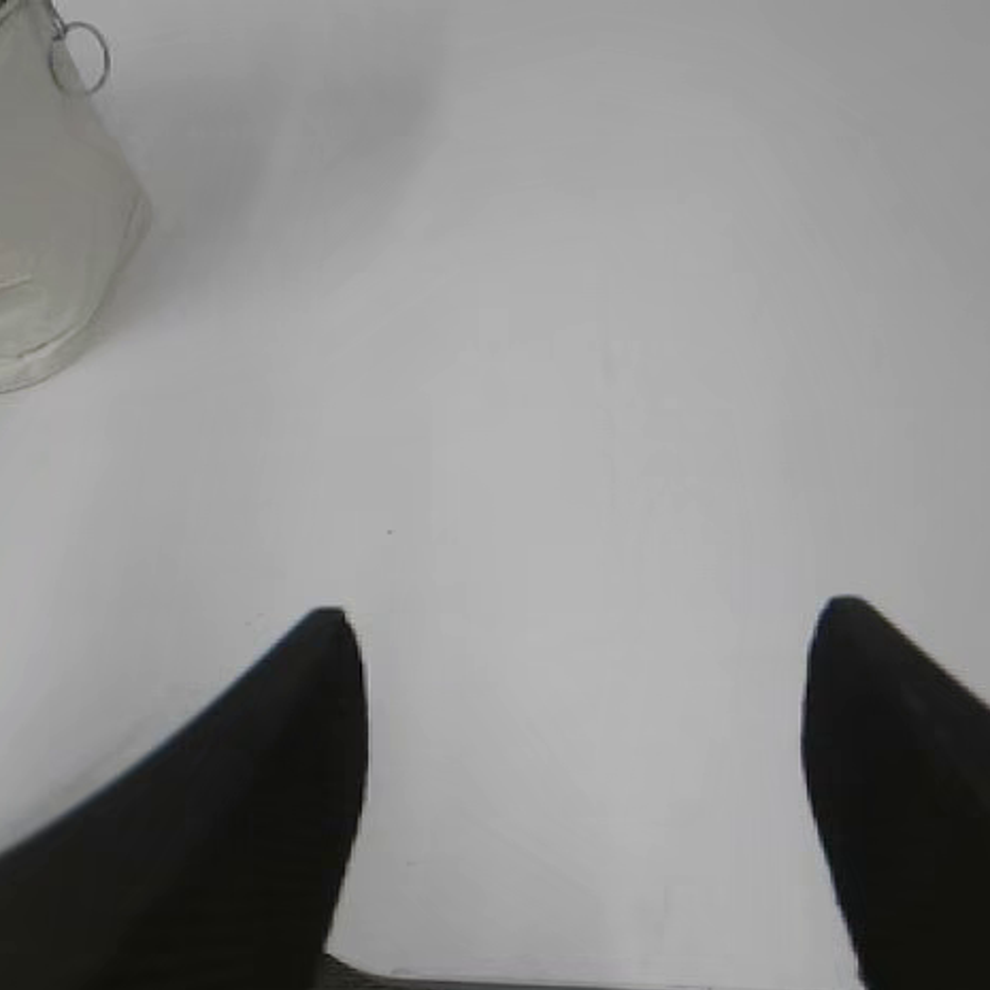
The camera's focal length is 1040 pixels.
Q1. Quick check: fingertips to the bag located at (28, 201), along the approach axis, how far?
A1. Roughly 304 millimetres

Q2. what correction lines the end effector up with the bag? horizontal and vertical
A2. 202 millimetres to the left, 3 millimetres up

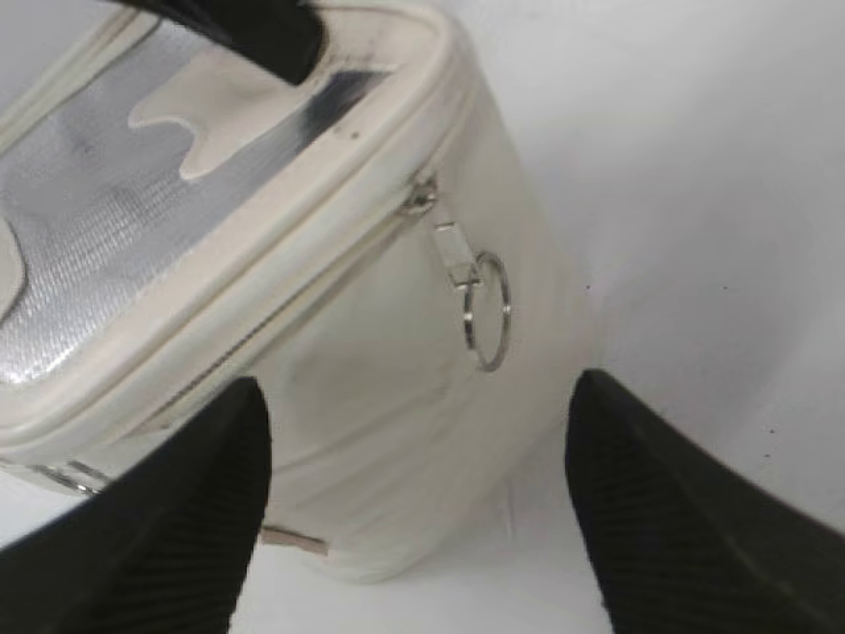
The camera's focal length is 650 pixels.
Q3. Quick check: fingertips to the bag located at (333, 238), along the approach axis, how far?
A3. Roughly 19 millimetres

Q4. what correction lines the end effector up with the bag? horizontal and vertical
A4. 16 millimetres to the left, 31 millimetres up

